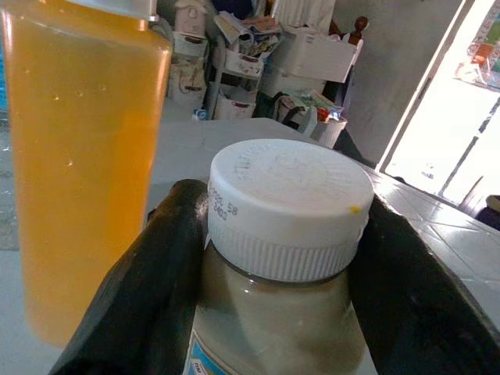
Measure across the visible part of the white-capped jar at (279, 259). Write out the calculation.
Actual size ≈ 3.2 cm
Opposite edges: (205, 255), (348, 263)
Size in the image = √((348 - 205)² + (263 - 255)²) = 143 px
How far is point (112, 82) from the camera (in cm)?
10.2
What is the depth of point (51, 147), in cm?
11.0
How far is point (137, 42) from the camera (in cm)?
10.1
